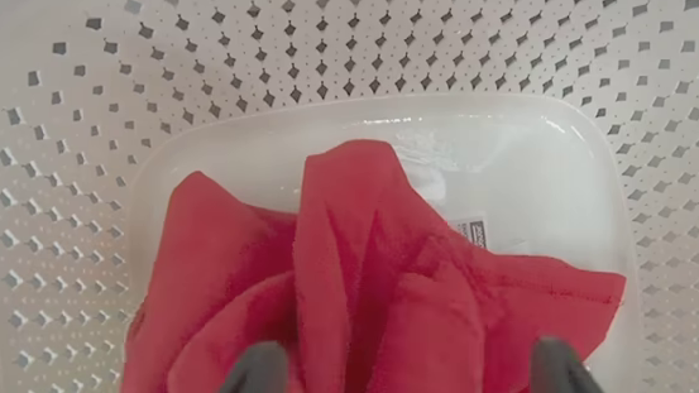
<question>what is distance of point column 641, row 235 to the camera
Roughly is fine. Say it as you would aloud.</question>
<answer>Two hundred twenty-seven millimetres.</answer>
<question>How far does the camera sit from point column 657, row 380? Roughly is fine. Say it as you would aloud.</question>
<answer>Two hundred eleven millimetres.</answer>
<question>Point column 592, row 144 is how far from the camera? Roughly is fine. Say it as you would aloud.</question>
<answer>Two hundred forty-six millimetres.</answer>
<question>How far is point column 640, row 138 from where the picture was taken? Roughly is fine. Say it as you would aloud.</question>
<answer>Two hundred twenty-six millimetres.</answer>
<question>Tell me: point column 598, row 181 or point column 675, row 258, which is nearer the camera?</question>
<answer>Point column 675, row 258.</answer>
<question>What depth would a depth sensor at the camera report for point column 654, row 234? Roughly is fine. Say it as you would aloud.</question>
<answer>Two hundred twenty-two millimetres.</answer>
